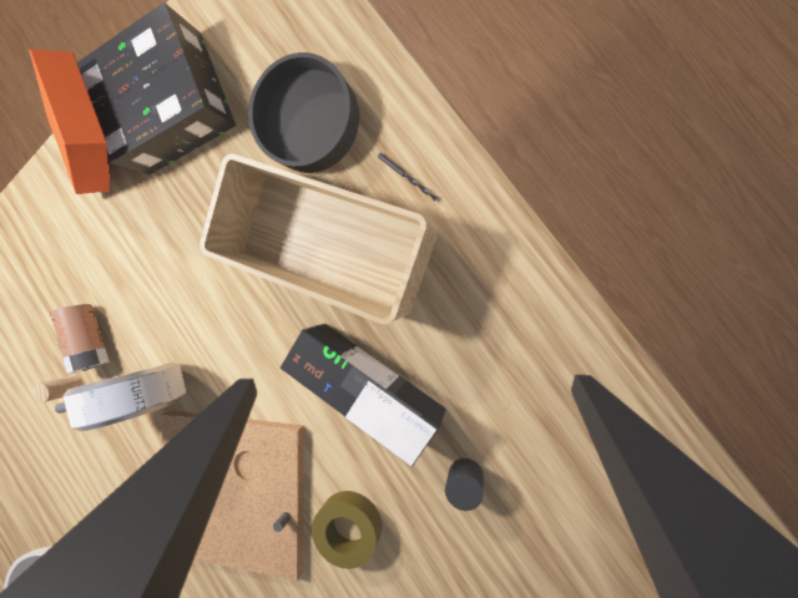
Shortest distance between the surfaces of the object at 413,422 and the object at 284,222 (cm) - 2.9cm
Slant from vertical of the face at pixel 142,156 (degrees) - 0 deg
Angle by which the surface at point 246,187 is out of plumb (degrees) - 0 deg
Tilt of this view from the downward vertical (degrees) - 14 deg
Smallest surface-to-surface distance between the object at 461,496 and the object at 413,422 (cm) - 2.9cm
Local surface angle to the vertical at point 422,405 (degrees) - 0 deg
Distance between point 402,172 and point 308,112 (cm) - 9.8cm
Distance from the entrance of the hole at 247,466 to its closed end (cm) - 0.4cm
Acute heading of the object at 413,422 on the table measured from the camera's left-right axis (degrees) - 33 deg
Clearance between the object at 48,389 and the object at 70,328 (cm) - 1.9cm
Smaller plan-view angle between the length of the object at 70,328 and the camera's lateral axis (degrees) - 72 deg
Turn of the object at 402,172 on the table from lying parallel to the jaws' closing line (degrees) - 40 deg
